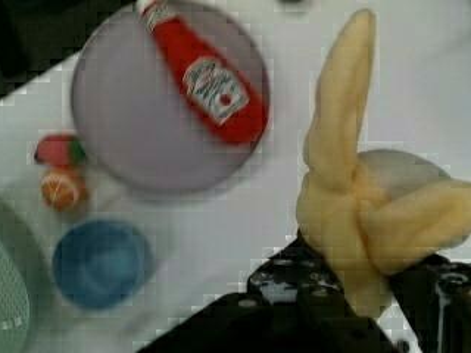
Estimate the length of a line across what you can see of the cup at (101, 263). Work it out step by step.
True span ≈ 10.1 cm
Endpoints: (82, 224), (120, 301)
Span in pixels = √((120 - 82)² + (301 - 224)²) = 86 px
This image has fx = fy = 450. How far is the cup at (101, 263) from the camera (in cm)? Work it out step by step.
Depth = focal length × true span / span in pixels = 450 × 10.1 / 86 = 52.8 cm
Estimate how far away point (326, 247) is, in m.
0.154
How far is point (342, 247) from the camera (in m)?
0.153
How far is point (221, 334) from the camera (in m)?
0.093
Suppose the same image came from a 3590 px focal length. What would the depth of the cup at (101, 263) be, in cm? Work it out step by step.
Depth = focal length × true span / span in pixels = 3590 × 10.1 / 86 = 421.6 cm
